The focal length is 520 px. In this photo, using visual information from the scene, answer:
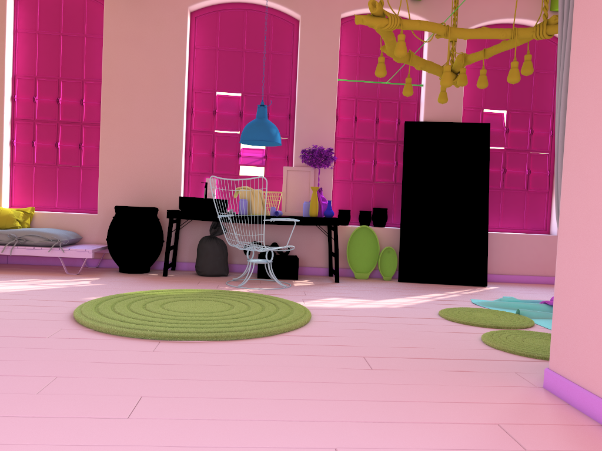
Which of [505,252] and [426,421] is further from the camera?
[505,252]

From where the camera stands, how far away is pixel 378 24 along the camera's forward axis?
4.04 m

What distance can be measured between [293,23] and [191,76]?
5.19 ft

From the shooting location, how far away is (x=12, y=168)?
7.06m

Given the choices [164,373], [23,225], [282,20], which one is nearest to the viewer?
[164,373]

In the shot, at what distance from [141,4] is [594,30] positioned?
5951mm

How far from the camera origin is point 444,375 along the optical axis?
295 cm

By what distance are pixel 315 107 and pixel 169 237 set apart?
8.67 ft

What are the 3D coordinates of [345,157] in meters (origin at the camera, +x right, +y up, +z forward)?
(0.64, 1.06, 7.40)

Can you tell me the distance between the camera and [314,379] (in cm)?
278

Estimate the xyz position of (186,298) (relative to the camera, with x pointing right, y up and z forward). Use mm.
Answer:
(-1031, -600, 4699)

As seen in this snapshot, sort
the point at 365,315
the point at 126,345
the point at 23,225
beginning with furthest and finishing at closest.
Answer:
the point at 23,225 > the point at 365,315 > the point at 126,345

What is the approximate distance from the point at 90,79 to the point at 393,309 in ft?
16.8

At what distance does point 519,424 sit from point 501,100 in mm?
6238

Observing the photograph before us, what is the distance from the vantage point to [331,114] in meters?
7.15

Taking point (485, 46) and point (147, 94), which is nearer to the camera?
point (147, 94)

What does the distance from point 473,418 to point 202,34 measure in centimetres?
637

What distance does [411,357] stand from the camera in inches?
129

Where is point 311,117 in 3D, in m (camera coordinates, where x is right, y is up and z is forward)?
(0.14, 1.56, 7.12)

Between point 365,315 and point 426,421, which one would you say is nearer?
point 426,421

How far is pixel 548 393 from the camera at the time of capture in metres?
2.74

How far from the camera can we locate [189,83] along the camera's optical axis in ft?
23.5

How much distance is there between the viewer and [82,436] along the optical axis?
1.98 metres
